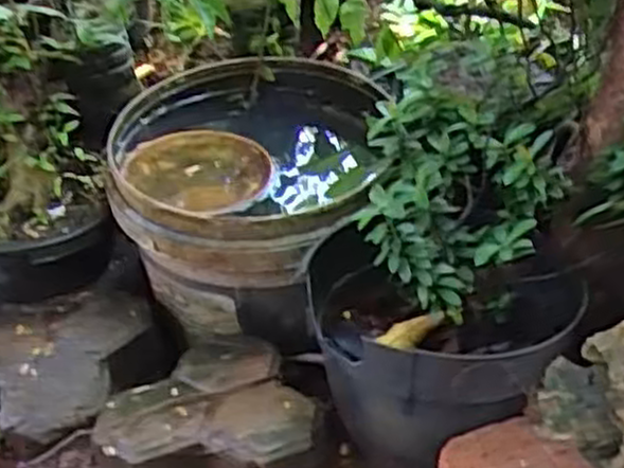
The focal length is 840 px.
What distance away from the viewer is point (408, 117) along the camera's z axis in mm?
691

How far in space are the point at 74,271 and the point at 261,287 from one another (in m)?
0.20

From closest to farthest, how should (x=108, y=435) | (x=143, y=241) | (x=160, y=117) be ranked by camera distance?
(x=108, y=435) → (x=143, y=241) → (x=160, y=117)

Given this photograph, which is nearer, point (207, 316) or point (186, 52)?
point (207, 316)

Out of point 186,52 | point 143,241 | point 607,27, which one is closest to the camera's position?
point 607,27

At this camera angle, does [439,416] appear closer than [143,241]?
Yes

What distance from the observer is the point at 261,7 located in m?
0.92

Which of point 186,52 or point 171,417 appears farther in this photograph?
point 186,52

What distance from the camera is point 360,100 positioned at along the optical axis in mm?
936

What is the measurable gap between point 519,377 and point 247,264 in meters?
0.27

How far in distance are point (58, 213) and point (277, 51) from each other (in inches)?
11.58

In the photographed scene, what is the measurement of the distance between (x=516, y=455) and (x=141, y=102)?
1.732 feet

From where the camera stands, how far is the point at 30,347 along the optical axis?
2.703 ft

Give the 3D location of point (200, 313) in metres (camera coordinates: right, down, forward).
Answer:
(-0.110, 0.080, 0.843)

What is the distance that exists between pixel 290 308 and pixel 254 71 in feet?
0.94

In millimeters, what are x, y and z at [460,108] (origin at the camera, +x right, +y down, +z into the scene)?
(125, -106, 710)

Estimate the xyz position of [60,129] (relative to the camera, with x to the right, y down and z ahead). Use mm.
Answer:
(-248, -103, 841)

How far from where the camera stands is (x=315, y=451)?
0.70 meters

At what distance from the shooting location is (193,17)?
114.6 centimetres

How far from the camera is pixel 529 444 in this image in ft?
2.08

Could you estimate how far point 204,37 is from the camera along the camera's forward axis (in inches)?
46.72

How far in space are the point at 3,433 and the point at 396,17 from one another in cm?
74.7

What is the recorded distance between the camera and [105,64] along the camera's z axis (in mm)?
911
